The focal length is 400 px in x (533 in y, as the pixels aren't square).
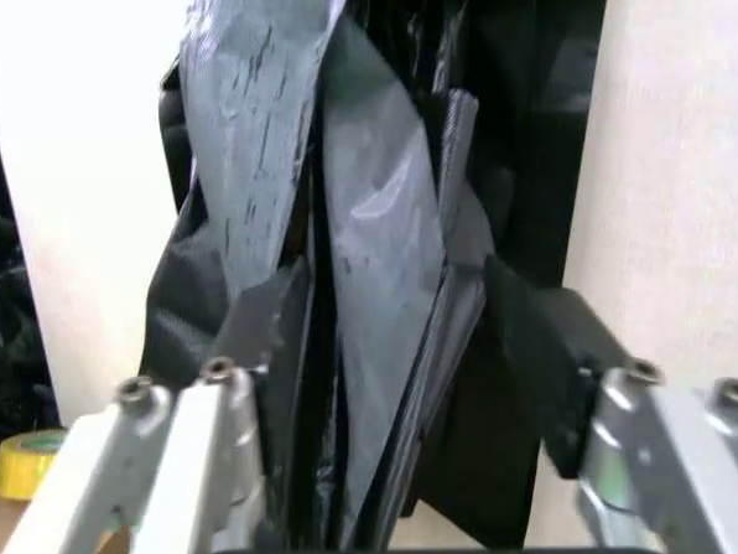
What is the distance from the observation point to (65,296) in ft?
1.879

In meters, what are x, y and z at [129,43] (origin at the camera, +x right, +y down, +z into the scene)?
(-0.250, -0.182, 0.407)

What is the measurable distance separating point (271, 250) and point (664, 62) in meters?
0.235

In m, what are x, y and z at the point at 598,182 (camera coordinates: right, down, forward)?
(0.143, -0.044, 0.255)

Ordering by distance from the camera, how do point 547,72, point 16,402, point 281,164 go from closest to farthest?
point 281,164 < point 547,72 < point 16,402

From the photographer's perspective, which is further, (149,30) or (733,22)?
(149,30)

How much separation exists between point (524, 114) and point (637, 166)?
0.264 feet

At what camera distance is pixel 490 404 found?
0.270m

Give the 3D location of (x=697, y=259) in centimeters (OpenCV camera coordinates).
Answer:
(19.2, -0.8, 24.2)

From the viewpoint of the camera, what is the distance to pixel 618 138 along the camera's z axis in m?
0.246

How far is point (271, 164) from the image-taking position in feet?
0.423

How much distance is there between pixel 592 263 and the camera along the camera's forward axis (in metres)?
0.266

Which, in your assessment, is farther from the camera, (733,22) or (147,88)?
(147,88)

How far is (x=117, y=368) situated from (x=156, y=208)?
0.729 ft

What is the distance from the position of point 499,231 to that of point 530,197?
0.022 meters

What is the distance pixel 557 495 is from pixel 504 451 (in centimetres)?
7.3

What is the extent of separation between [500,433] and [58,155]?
57.8 centimetres

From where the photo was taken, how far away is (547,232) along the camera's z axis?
0.230 m

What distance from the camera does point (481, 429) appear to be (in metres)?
0.278

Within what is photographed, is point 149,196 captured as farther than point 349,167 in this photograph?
Yes

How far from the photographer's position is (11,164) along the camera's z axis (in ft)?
1.840

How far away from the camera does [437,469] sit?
11.95 inches

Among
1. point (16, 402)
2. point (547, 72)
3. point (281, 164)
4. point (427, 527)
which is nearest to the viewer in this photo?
point (281, 164)
